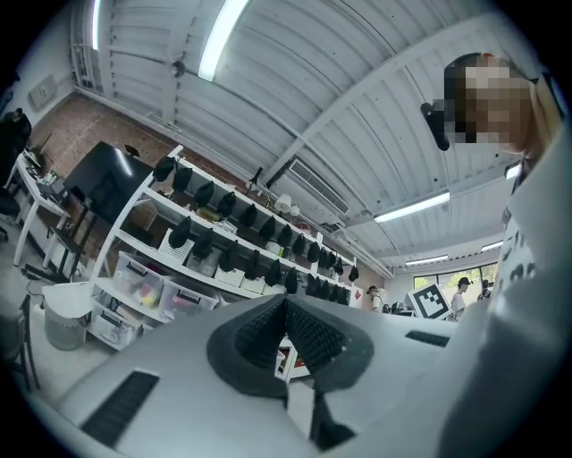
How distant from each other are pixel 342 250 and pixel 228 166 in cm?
298.4

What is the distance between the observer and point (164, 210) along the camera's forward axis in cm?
117.0

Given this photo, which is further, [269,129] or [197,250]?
[269,129]

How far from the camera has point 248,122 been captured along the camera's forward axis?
1546 mm

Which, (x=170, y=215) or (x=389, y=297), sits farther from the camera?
(x=389, y=297)

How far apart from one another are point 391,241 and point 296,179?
9.280ft

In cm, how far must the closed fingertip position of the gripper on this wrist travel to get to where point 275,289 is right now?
133.5

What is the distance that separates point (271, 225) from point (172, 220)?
1.229 metres

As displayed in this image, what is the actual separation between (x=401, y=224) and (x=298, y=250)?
8.263ft

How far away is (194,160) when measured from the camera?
171.7 centimetres

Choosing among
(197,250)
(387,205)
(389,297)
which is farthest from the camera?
(389,297)

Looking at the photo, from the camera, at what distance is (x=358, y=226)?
9.374 feet

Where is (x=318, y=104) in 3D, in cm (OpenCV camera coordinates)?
(38.2, -137.4, 115.5)

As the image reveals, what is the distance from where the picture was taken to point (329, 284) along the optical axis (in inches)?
70.36

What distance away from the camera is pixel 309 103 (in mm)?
1173

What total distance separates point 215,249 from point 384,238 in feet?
11.955

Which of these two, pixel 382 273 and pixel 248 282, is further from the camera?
pixel 382 273

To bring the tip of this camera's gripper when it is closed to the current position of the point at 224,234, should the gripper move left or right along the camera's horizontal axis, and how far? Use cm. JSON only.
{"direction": "left", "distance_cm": 53.2}

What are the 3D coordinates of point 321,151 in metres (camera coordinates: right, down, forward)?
(0.509, -1.053, 1.668)

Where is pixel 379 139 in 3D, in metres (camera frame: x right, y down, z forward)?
(1.160, -1.080, 1.270)

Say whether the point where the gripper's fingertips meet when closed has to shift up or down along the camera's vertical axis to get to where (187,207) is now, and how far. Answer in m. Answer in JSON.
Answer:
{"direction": "up", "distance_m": 0.246}

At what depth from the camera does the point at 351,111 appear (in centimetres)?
111.4

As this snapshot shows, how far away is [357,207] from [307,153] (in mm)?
1413

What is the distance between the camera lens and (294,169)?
1781 millimetres

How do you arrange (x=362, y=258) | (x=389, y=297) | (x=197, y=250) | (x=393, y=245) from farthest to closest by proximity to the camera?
(x=389, y=297) → (x=362, y=258) → (x=393, y=245) → (x=197, y=250)

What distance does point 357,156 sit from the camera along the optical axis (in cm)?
156.3

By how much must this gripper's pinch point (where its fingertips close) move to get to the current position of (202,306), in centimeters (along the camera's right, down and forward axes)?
(-60.3, 51.5, 71.0)
